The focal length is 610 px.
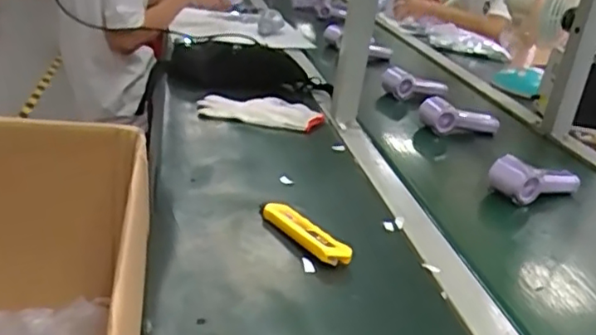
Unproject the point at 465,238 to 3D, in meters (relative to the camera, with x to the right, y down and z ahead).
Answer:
(0.354, 0.150, 1.297)

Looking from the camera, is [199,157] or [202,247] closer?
[202,247]

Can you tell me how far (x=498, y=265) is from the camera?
1339 millimetres

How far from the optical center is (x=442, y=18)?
7.222 ft

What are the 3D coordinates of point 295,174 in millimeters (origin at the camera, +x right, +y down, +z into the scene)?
(-4, 10, 867)

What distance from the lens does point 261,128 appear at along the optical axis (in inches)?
40.31

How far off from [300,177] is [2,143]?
386mm

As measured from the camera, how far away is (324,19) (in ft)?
7.30

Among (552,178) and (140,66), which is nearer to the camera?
(552,178)

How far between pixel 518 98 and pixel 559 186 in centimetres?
59.4

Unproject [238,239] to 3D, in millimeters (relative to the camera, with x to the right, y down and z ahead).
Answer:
(-67, 81, 690)

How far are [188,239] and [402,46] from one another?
5.776 feet

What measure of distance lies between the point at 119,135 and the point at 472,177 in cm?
78.5

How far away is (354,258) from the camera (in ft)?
2.17

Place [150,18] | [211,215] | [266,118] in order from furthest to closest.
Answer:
[150,18] → [266,118] → [211,215]

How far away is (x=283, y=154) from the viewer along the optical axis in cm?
92.2

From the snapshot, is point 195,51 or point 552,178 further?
point 195,51

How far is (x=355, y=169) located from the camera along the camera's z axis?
0.93 metres

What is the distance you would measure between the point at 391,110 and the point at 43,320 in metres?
0.85

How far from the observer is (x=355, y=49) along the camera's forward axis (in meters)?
1.07

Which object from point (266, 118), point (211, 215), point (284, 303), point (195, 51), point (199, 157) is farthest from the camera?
point (195, 51)

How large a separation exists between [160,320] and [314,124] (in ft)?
1.93

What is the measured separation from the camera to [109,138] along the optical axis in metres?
0.70
